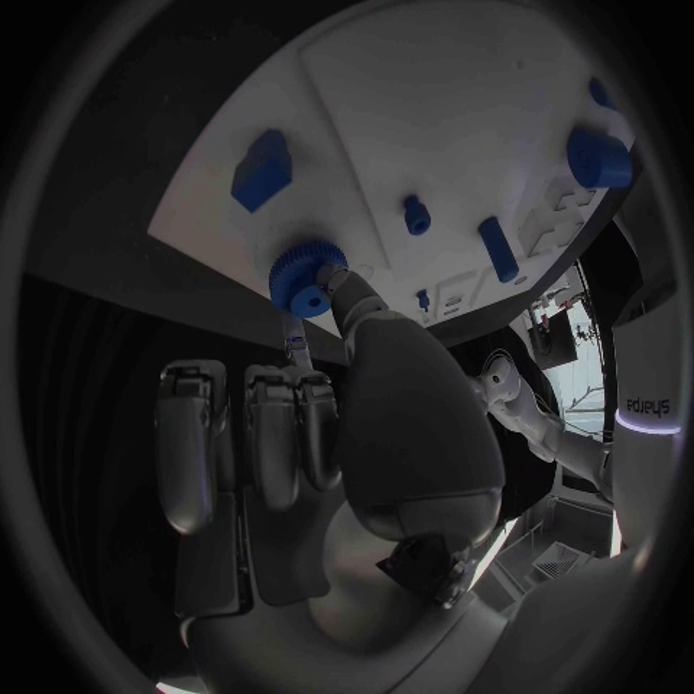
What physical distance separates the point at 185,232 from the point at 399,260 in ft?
0.500

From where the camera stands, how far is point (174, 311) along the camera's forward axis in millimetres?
156

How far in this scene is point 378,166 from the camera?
2.86 inches

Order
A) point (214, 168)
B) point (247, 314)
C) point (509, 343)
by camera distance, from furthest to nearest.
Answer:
point (509, 343)
point (247, 314)
point (214, 168)

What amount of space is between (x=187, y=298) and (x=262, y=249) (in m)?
0.098

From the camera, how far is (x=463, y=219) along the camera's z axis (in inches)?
4.13

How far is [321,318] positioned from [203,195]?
178mm

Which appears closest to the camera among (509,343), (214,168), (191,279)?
(214,168)

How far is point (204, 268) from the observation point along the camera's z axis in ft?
0.408

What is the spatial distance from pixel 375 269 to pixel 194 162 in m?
0.149

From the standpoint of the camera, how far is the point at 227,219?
92 millimetres

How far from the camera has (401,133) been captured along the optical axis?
59 millimetres

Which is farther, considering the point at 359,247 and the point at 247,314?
the point at 247,314

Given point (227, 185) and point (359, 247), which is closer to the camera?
point (227, 185)

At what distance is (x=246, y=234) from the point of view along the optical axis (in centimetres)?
10.7

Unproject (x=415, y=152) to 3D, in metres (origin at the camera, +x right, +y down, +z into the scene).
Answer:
(0.032, -0.069, 0.066)

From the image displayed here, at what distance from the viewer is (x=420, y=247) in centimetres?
13.0

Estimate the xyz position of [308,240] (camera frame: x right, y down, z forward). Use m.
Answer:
(-0.024, -0.058, 0.125)

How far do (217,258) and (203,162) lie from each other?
2.48 inches

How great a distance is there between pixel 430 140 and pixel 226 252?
5.16 inches

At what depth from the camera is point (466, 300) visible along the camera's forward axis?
264 mm

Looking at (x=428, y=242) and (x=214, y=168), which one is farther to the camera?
(x=428, y=242)

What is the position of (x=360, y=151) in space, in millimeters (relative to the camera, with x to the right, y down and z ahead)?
(7, -65, 65)
